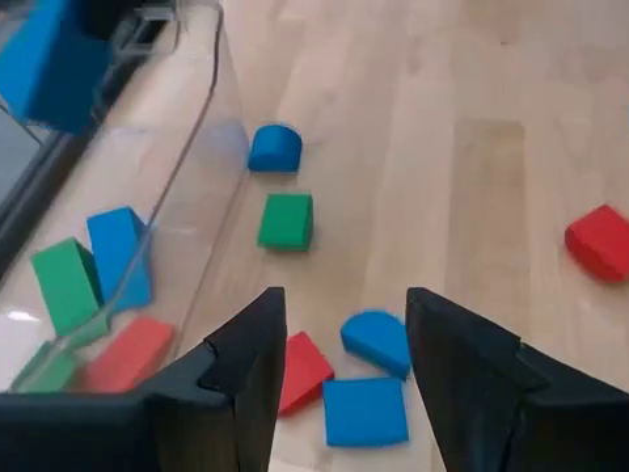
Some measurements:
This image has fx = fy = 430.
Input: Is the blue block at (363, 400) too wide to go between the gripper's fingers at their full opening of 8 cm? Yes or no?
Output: no
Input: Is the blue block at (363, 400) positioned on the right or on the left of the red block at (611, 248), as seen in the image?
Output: left
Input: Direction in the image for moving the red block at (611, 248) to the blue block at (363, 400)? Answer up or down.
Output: down
